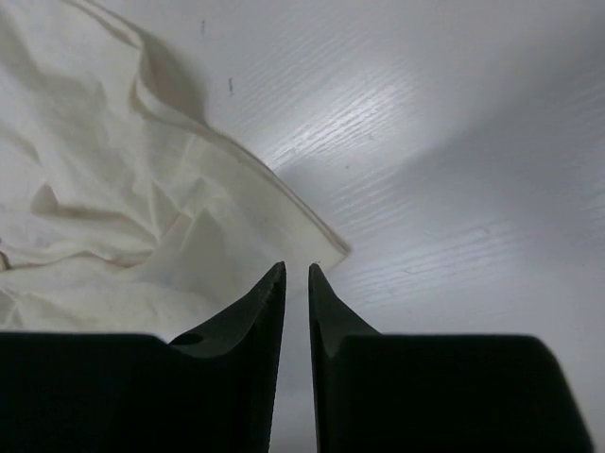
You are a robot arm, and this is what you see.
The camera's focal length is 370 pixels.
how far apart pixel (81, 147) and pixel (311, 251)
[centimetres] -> about 20.4 centimetres
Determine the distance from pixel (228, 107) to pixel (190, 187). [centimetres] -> about 6.8 centimetres
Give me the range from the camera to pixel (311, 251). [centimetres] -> about 24.9 centimetres
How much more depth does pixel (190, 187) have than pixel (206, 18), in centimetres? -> about 5.4 centimetres
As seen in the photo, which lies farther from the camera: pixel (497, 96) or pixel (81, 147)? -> pixel (81, 147)
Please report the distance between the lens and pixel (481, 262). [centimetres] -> about 20.6 centimetres
